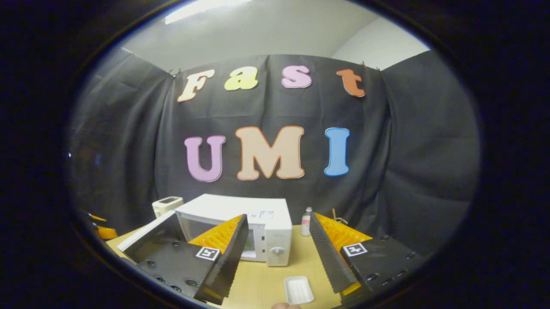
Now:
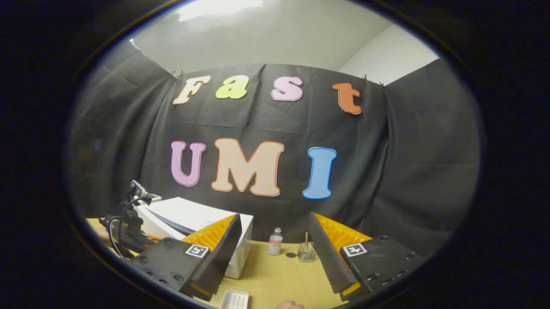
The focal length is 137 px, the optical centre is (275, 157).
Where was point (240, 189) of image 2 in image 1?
[267, 175]
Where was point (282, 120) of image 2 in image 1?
[297, 106]
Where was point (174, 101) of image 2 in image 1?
[179, 98]
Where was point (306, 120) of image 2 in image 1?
[319, 104]
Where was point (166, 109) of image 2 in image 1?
[170, 108]
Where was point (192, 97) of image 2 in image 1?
[198, 92]
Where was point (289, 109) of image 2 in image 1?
[302, 95]
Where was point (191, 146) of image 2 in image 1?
[209, 139]
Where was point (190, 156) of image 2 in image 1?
[209, 150]
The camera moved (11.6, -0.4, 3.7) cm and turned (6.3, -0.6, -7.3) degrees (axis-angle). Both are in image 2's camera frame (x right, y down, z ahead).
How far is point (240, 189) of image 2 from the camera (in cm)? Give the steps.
Same point in image 1: (267, 175)
Lens distortion: too large to triangulate
Estimated depth ≈ 62.7 cm
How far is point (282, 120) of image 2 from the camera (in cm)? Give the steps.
Same point in image 1: (297, 106)
Lens distortion: too large to triangulate
Estimated depth ≈ 62.5 cm
